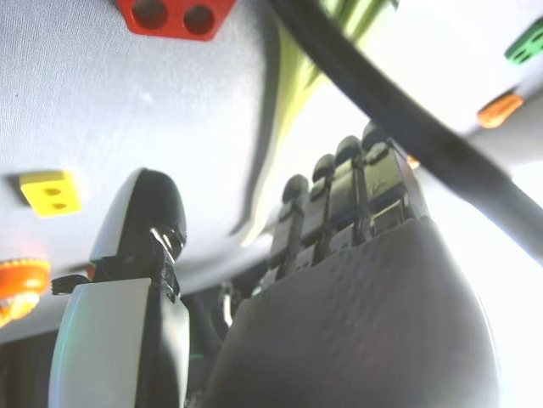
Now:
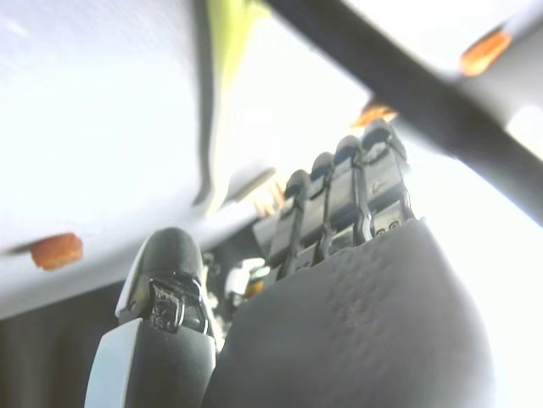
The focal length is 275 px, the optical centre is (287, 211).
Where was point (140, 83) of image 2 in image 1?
[220, 136]
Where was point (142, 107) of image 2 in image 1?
[216, 153]
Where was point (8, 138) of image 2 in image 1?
[114, 173]
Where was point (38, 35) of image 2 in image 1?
[165, 103]
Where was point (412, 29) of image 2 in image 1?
[435, 94]
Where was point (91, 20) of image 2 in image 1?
[202, 94]
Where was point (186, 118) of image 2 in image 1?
[245, 162]
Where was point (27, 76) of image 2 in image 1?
[147, 130]
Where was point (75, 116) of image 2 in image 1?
[167, 158]
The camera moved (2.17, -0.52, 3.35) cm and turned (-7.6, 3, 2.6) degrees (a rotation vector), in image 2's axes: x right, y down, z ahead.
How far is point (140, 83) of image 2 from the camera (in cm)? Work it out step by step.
Same point in image 1: (220, 136)
Lens distortion: small
With the camera's turn undone = (220, 136) rotated by (7.6, -3, -2.6) degrees = (197, 97)
Disparity in x = 197 - 140 = 57 px
Pixels from centre = 197 - 287 = -90 px
Depth = (focal length · move right - pixels from centre · move ahead) / disparity = (275 · 2.17 - (-90) · 3.35) / 57 = (596.75 - (-301.5)) / 57 = 898.25 / 57 = 15.8 cm
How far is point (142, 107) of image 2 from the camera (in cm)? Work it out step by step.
Same point in image 1: (216, 153)
Lens distortion: small
With the camera's turn undone = (216, 153) rotated by (7.6, -3, -2.6) degrees = (194, 116)
Disparity in x = 194 - 142 = 52 px
Pixels from centre = 194 - 287 = -93 px
Depth = (focal length · move right - pixels from centre · move ahead) / disparity = (275 · 2.17 - (-93) · 3.35) / 52 = (596.75 - (-311.55)) / 52 = 908.3 / 52 = 17.5 cm
